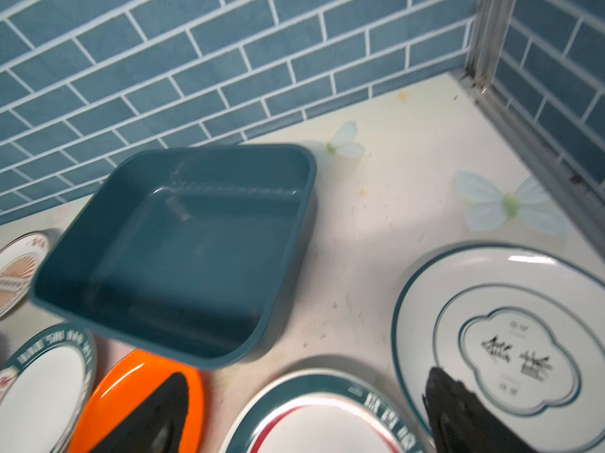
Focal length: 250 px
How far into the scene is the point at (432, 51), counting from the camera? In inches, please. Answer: 17.1 inches.
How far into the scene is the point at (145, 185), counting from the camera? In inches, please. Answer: 17.5 inches.
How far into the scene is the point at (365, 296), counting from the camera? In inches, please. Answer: 10.7 inches.
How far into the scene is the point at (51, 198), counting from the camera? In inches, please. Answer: 23.4 inches.
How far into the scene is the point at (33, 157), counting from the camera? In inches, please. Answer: 20.2 inches.
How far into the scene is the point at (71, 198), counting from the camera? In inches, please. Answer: 23.6 inches.
